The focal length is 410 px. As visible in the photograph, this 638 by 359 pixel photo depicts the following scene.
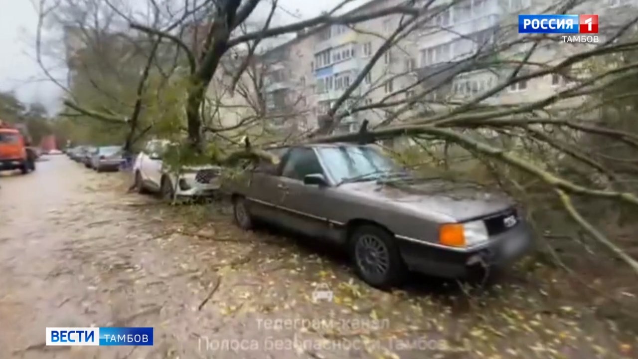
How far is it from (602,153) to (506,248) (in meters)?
2.61

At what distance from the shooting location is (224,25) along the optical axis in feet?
22.4

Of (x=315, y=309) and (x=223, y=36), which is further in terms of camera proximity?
(x=223, y=36)

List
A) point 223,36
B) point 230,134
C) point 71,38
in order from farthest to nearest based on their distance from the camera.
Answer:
point 71,38 > point 230,134 > point 223,36

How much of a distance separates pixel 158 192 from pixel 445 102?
7.13 metres

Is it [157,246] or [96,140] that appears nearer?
[157,246]

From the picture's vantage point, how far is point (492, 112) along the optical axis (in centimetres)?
568

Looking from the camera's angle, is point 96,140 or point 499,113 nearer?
point 499,113

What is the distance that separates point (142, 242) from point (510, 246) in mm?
5119

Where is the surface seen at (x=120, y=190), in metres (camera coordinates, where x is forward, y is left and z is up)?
(12.70, 6.18, -0.33)

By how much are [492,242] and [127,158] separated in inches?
601

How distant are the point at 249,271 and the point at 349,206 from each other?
57.9 inches

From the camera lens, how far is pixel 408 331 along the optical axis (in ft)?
11.2

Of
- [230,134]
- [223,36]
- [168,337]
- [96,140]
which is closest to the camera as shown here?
[168,337]

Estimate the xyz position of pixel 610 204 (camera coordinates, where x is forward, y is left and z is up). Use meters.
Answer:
(4.68, -3.35, -0.28)

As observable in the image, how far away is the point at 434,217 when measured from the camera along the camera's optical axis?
366 centimetres

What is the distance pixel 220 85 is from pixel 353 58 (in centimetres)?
986

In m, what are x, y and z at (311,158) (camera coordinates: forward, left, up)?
(5.29, 0.09, 0.27)

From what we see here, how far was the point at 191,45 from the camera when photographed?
27.4 feet

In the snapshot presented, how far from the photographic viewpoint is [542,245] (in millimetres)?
4523

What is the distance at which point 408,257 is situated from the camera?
12.7ft

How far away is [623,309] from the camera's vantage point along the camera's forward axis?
3.62 m

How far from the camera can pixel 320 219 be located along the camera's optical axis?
15.9ft
